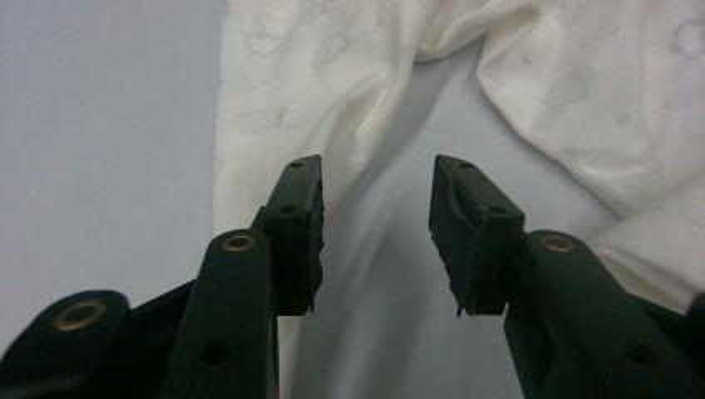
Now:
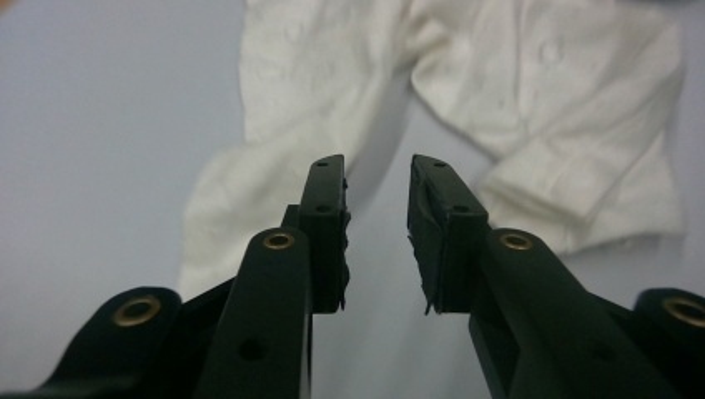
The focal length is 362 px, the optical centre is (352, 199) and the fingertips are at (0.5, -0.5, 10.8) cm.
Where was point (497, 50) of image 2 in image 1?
[614, 32]
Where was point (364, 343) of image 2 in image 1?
out of view
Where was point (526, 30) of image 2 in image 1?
[653, 2]
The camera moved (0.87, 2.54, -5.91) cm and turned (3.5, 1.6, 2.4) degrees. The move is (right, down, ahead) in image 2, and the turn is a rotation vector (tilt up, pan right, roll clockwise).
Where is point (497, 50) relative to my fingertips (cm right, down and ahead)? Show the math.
In image 1: (614, 32)
Lens distortion: small
Corrected for the turn = (614, 32) rotated by (-3.5, -1.6, -2.4) degrees = (586, 51)
Shift in x = 586 − 497 = 89 px
Pixels from centre = 586 − 352 = 234 px
Depth = (focal length × move right − pixels from centre × move ahead) ÷ shift = (362 × 0.87 − 234 × (-5.91)) ÷ 89 = (314.94 − (-1382.94)) ÷ 89 = 1697.88 ÷ 89 = 19.1 cm
Right of the camera = (x − centre x) × depth ÷ focal length = (497 − 352) × 19.1 ÷ 362 = 7.7 cm
Down from the camera = (y − centre y) × depth ÷ focal length = (50 − 199) × 19.1 ÷ 362 = -7.9 cm
From the fingertips = (right, down, depth) − fingertips = (7.7, -7.9, 19.1) − (0.5, -0.5, 10.8) = (7.2, -7.4, 8.3) cm
Between the fingers? no
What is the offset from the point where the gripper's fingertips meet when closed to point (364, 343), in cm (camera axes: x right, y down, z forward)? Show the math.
In image 1: out of view, so can't triangulate
Depth by eye ≈ 14.9 cm
Right of the camera = (x − centre x) × depth ÷ focal length = (364 − 352) × 14.9 ÷ 362 = 0.5 cm
Down from the camera = (y − centre y) × depth ÷ focal length = (343 − 199) × 14.9 ÷ 362 = 5.9 cm
From the fingertips = (right, down, depth) − fingertips = (0.5, 5.9, 14.9) − (0.5, -0.5, 10.8) = (0.0, 6.4, 4.1) cm
Between the fingers? no
